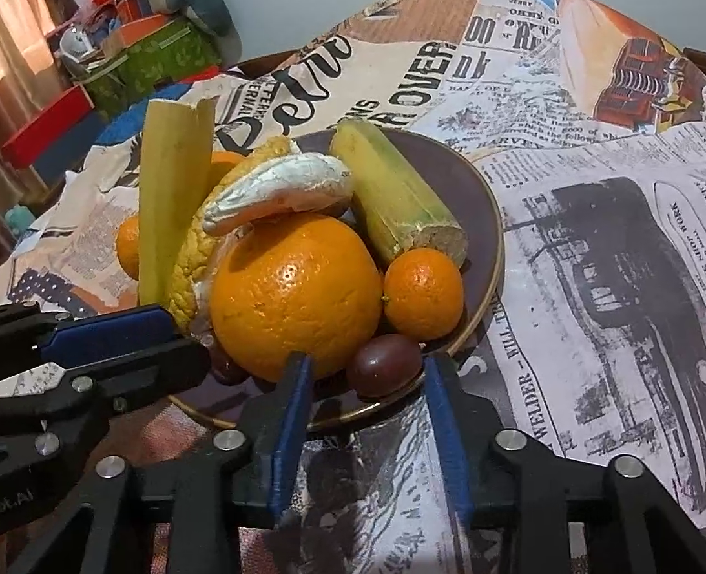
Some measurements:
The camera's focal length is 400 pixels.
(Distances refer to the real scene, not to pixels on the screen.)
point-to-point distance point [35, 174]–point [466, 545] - 117.5 cm
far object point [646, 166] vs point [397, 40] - Point [397, 40]
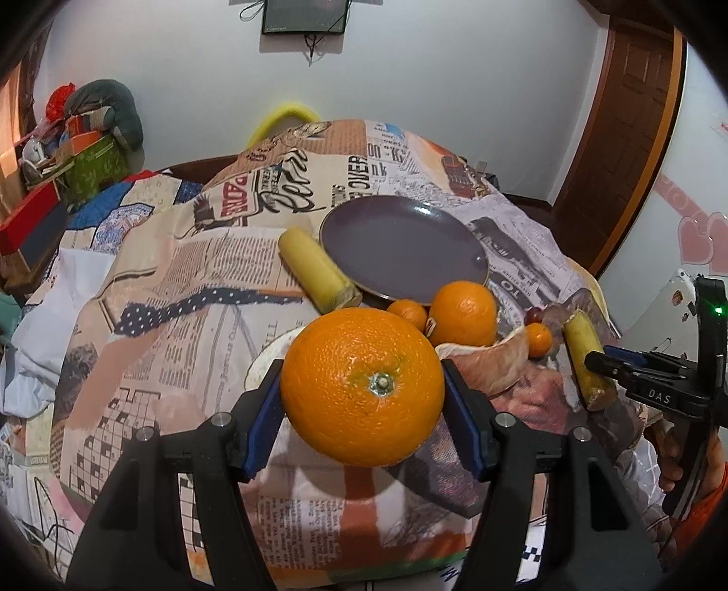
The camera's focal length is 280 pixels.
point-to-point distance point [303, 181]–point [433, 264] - 30.5 cm
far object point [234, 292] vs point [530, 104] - Point [530, 104]
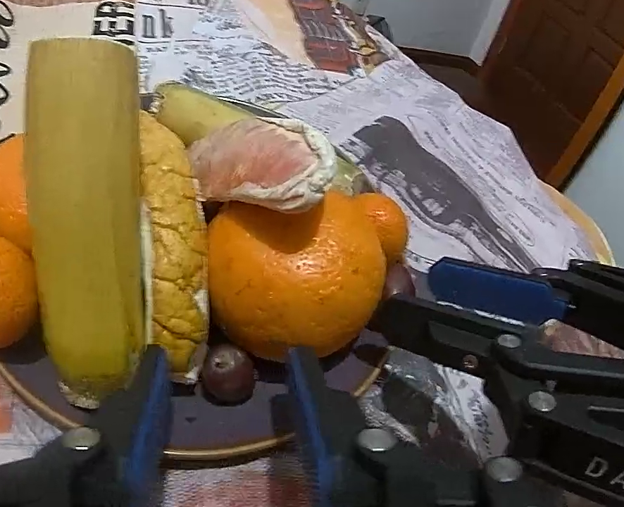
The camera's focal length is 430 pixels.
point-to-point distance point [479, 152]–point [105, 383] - 32.7 cm
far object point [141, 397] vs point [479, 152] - Point [479, 152]
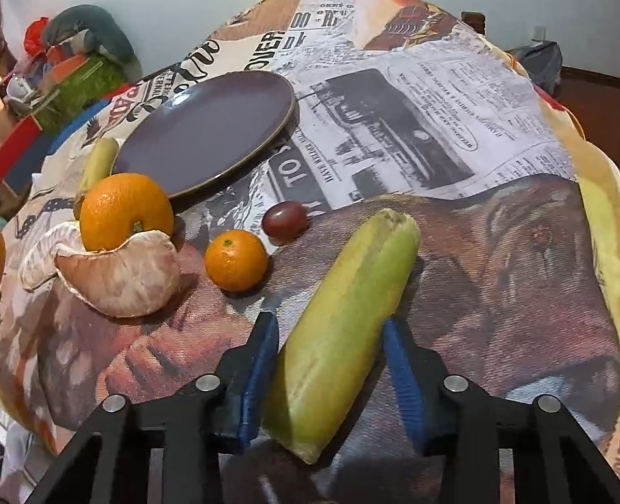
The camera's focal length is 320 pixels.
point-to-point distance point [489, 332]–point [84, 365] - 23.6 cm
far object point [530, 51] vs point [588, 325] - Point [530, 51]
